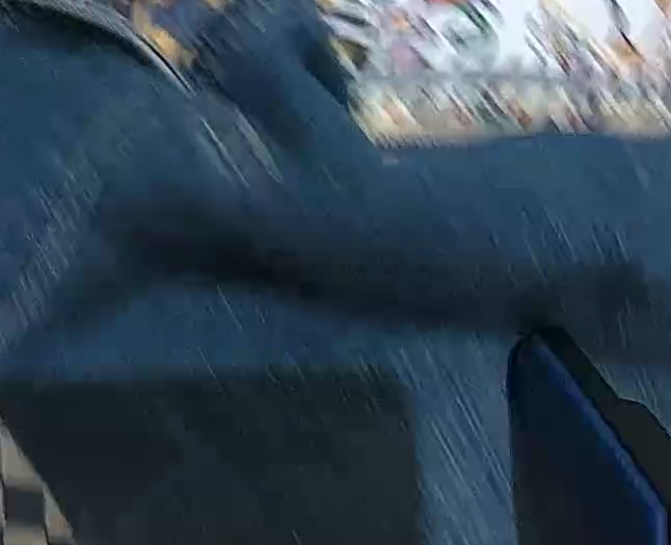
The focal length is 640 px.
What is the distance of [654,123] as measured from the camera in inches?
7.56

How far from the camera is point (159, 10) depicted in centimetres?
17.9

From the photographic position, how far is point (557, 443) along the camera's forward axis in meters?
0.099

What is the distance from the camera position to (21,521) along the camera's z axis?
0.493 ft

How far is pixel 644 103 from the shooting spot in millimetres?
194

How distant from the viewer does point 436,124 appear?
0.180 metres

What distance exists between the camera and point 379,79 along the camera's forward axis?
0.181 m

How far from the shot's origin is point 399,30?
186 mm
